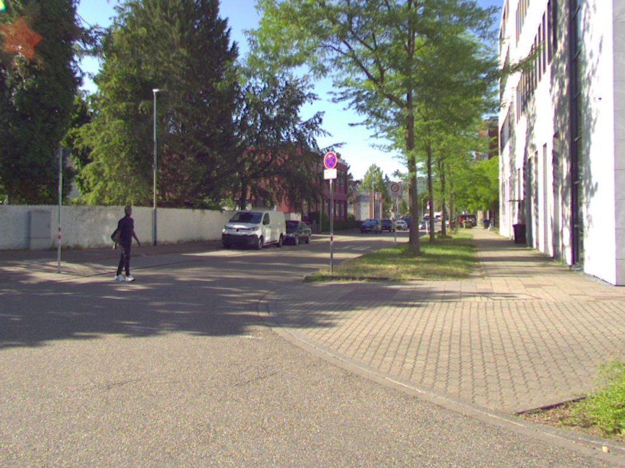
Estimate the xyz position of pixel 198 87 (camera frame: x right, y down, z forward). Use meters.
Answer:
(-6.06, -7.55, 30.52)

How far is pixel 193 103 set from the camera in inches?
1303

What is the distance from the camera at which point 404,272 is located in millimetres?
15536

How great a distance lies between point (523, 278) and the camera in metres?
14.4

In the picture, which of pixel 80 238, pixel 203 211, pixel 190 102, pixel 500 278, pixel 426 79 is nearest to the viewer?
pixel 500 278

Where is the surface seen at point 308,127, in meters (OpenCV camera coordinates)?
(-0.26, -6.65, 37.71)

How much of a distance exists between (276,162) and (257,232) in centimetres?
1046

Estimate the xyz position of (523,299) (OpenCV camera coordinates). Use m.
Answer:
(3.53, 1.06, 10.42)

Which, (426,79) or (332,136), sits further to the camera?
(332,136)

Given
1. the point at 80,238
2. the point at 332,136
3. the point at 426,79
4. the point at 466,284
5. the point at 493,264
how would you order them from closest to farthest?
the point at 466,284, the point at 426,79, the point at 493,264, the point at 80,238, the point at 332,136

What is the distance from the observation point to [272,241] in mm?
30069

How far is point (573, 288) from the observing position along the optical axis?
1215 centimetres

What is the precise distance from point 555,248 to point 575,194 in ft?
14.1

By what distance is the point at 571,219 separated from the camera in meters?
18.2

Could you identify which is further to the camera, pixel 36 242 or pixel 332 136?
pixel 332 136

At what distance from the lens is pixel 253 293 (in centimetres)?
1219

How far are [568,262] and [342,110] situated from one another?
54.3 feet

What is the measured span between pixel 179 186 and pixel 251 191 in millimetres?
4838

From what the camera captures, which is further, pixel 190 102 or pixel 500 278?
pixel 190 102

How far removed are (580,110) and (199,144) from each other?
18569mm

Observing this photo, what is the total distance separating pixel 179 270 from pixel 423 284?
787 centimetres

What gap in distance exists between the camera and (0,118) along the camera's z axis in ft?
70.5

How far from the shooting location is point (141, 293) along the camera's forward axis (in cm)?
1164
